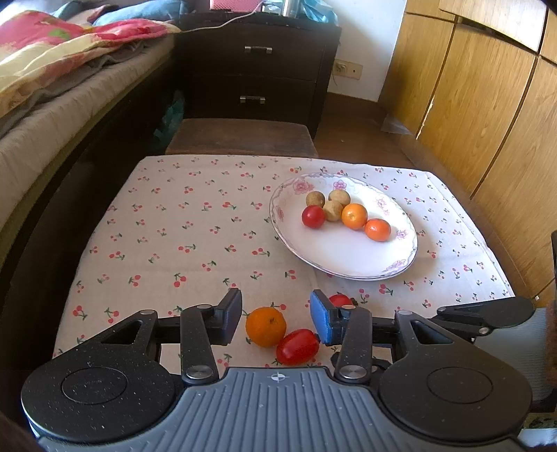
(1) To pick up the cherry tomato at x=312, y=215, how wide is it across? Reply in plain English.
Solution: Side to side, the width of the cherry tomato at x=312, y=215 is about 0.029m.
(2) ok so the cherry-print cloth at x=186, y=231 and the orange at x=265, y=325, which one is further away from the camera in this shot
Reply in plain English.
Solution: Of the two, the cherry-print cloth at x=186, y=231 and the orange at x=265, y=325, the farther is the cherry-print cloth.
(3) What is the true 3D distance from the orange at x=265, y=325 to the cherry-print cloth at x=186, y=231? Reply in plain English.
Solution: Measured in 3D, the distance from the orange at x=265, y=325 to the cherry-print cloth at x=186, y=231 is 0.153m.
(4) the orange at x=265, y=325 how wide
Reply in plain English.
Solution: Measured across, the orange at x=265, y=325 comes to 0.033m.
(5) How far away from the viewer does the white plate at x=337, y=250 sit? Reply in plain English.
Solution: The range from the camera to the white plate at x=337, y=250 is 0.298m.
